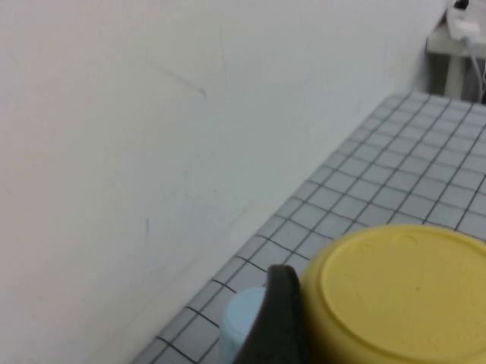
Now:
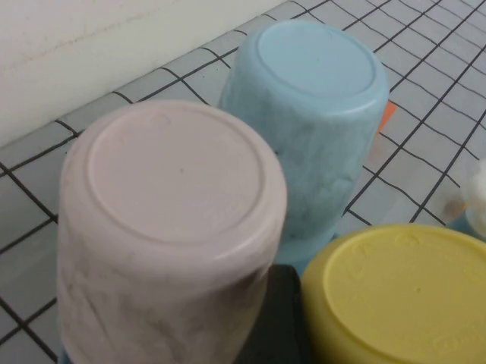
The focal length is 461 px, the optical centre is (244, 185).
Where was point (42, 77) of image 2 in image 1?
[143, 323]
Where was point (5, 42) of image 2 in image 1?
[121, 316]
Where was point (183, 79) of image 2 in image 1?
[226, 286]
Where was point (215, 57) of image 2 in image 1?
[245, 262]
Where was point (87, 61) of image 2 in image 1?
[165, 302]
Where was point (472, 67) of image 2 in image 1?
[441, 202]
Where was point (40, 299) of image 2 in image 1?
out of view
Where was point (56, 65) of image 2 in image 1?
[149, 313]
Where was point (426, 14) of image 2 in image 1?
[400, 165]
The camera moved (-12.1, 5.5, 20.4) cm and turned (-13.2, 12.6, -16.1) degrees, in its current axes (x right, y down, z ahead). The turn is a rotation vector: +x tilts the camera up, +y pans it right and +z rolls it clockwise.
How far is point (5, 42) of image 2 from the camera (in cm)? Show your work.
Same point in image 1: (121, 316)
Lens distortion: small
Corrected for the turn = (121, 316) rotated by (13.2, -12.6, 16.1) degrees = (-9, 158)
Parallax in y = 158 - 42 = 116 px
Pixels from centre = 158 - 185 = -27 px
Depth = (focal length * move down - pixels from centre * move ahead) / parallax = (461 * 5.5 - (-27) * 20.4) / 116 = (2535.5 - (-550.8)) / 116 = 3086.3 / 116 = 26.6 cm
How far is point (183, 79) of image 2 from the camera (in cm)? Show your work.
Same point in image 1: (226, 286)
Lens distortion: small
Corrected for the turn = (226, 286) rotated by (13.2, -12.6, 16.1) degrees = (111, 157)
Parallax in y = 157 - 79 = 78 px
Pixels from centre = 157 - 185 = -28 px
Depth = (focal length * move down - pixels from centre * move ahead) / parallax = (461 * 5.5 - (-28) * 20.4) / 78 = (2535.5 - (-571.2)) / 78 = 3106.7 / 78 = 39.8 cm
